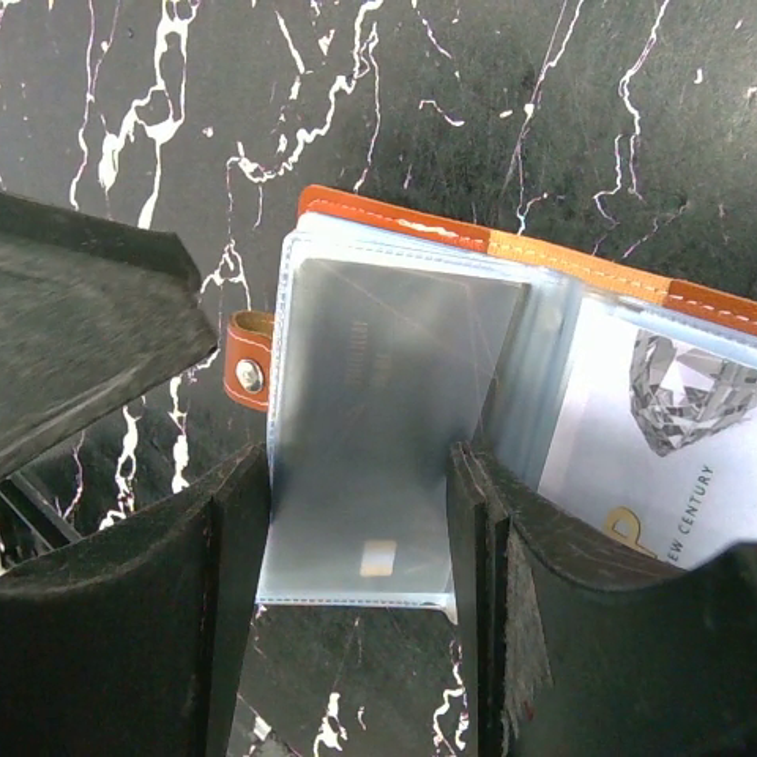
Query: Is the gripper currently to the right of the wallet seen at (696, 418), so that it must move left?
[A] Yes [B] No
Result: B
